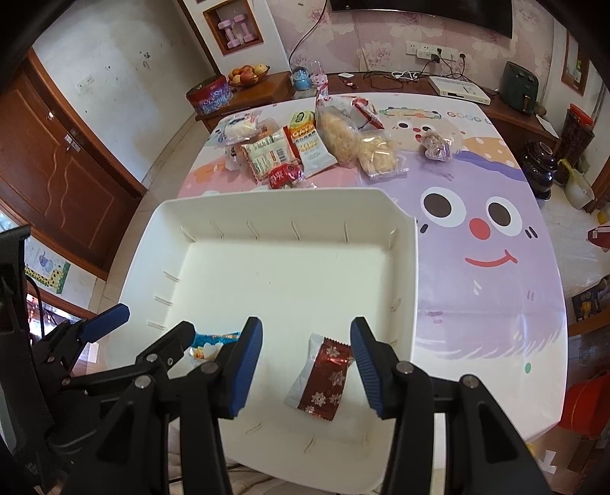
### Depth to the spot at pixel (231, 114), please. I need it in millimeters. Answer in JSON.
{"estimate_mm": 1029}

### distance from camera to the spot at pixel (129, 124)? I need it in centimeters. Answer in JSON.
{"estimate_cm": 138.4}

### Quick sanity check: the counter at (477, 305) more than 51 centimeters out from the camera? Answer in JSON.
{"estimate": false}

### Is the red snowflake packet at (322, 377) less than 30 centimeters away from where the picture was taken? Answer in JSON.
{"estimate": true}

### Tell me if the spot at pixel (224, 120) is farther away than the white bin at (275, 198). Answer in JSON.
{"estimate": true}

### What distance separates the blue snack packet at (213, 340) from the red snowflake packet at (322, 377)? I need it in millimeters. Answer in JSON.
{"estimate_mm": 124}

